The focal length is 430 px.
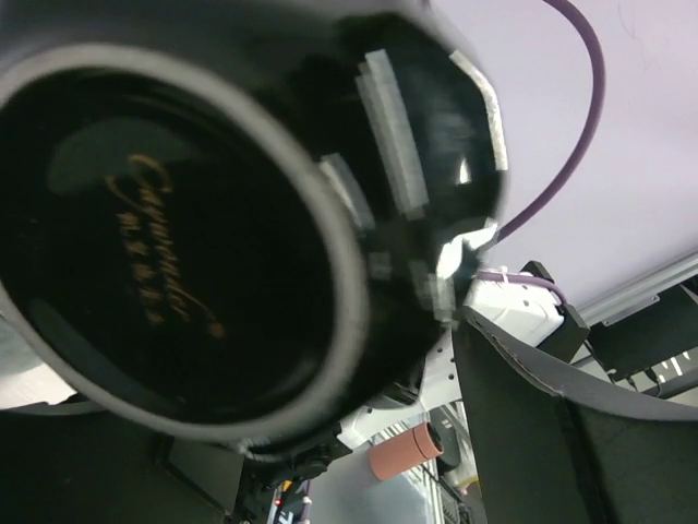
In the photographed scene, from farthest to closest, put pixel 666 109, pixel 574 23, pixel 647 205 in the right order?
1. pixel 647 205
2. pixel 666 109
3. pixel 574 23

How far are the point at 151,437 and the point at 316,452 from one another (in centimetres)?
47.2

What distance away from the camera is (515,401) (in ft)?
0.293

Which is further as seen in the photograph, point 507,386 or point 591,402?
point 507,386

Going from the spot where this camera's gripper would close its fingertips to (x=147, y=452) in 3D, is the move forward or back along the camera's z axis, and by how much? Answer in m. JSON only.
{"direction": "back", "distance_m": 0.080}

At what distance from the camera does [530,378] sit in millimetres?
85

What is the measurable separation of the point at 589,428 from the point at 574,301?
83.6cm

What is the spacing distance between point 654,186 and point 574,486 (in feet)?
2.634

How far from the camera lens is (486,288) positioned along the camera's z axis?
0.383m

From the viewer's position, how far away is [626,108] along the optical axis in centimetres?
64.6

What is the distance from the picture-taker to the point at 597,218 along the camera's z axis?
72.8 cm

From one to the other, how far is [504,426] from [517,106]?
2.161 ft

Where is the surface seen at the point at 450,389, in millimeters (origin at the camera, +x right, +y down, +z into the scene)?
(107, 140, 472)

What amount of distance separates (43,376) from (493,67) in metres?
0.676

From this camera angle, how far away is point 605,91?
0.635 m

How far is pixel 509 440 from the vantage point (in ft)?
0.304

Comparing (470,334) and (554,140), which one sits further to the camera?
(554,140)

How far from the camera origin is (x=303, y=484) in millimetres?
614

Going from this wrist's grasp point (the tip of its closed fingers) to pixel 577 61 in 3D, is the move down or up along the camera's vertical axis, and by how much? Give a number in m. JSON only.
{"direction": "up", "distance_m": 0.316}

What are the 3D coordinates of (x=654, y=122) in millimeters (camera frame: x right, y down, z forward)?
(467, -217, 655)

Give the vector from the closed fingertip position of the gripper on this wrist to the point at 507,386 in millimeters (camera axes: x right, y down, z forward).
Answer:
(33, 8, -56)

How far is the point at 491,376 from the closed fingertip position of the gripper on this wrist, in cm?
5.6

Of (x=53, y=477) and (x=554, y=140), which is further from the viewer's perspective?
(x=554, y=140)

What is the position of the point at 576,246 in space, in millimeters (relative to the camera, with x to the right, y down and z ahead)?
(393, -29, 751)

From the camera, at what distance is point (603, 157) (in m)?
0.681

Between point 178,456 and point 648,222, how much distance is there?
85.0 centimetres

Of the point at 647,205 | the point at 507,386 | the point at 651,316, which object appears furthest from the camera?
the point at 651,316
